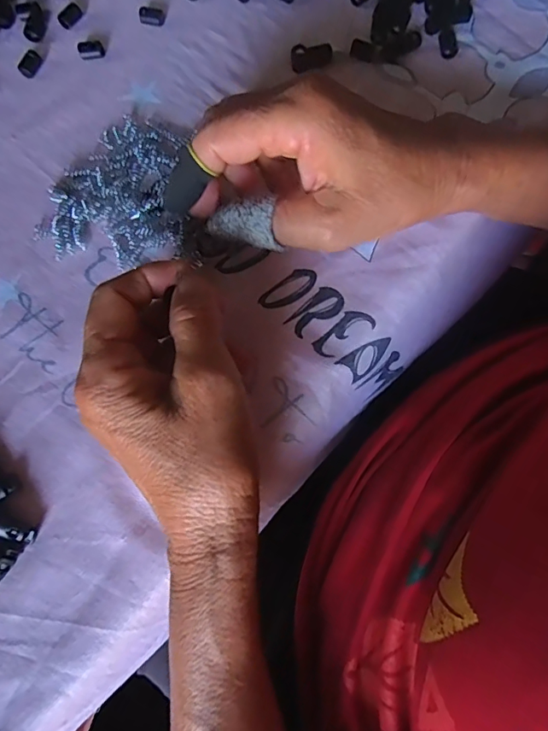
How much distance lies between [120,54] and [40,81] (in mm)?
55

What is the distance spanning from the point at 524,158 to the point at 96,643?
31.6cm

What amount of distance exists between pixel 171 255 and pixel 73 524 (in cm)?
15.7

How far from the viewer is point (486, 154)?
23.2 centimetres

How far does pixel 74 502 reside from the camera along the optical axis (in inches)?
9.82

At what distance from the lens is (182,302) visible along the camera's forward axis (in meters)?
0.21

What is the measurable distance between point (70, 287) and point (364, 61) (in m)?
0.23

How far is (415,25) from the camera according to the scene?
313 millimetres

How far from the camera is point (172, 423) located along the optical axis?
0.615 ft

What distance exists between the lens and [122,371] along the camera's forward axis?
19.5cm

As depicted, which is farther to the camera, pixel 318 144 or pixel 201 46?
pixel 201 46

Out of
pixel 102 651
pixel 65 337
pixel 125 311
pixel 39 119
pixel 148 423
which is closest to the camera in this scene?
pixel 148 423

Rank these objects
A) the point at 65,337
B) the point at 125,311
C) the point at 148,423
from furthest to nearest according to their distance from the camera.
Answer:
the point at 65,337
the point at 125,311
the point at 148,423

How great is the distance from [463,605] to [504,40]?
1.113 feet

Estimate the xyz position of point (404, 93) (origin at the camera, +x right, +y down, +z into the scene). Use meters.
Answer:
(0.083, -0.174, 0.305)

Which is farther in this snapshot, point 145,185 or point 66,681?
point 145,185

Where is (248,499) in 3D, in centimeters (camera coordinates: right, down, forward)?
(-1.0, 5.4, 19.2)

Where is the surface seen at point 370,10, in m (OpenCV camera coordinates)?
(0.063, -0.233, 0.315)

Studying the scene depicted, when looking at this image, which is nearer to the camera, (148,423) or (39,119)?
(148,423)

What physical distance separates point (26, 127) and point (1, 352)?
0.15 metres

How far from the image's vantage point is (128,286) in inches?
8.43

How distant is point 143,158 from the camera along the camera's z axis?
29.2cm

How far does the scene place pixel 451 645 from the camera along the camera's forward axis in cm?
16.4
